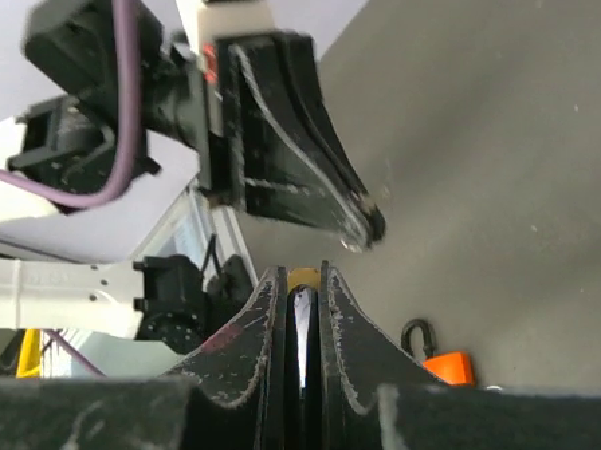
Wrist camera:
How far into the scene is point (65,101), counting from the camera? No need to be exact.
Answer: about 37 centimeters
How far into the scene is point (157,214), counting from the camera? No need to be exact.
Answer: about 89 centimeters
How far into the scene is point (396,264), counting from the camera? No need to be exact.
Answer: about 51 centimeters
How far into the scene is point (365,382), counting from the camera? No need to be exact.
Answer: about 7 centimeters
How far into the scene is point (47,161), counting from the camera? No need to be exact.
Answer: about 35 centimeters
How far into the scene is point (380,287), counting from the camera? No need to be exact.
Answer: about 52 centimeters
